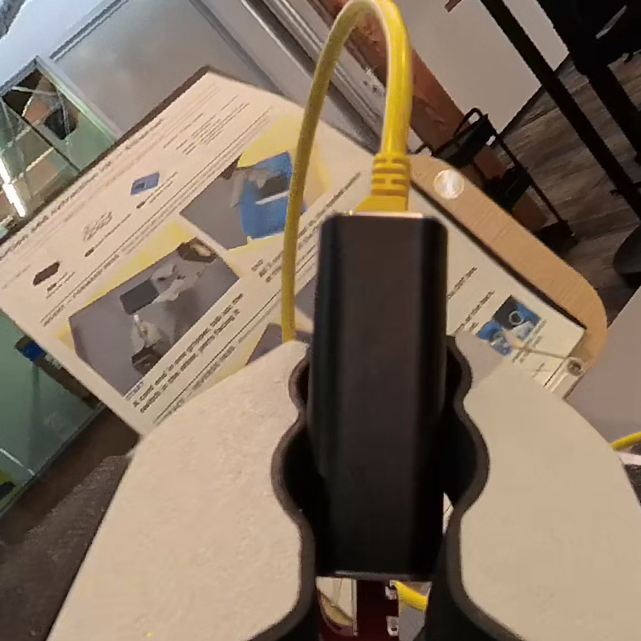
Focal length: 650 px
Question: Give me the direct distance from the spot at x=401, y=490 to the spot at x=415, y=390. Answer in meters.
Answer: about 0.015 metres

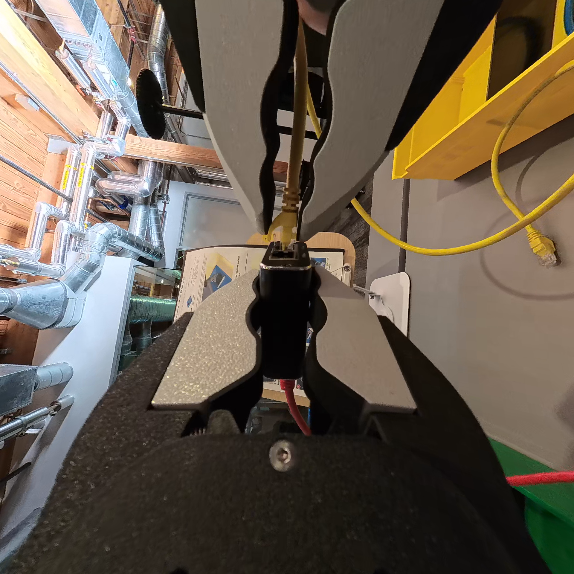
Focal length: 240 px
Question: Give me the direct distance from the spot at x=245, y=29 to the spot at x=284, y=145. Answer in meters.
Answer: about 5.451 metres

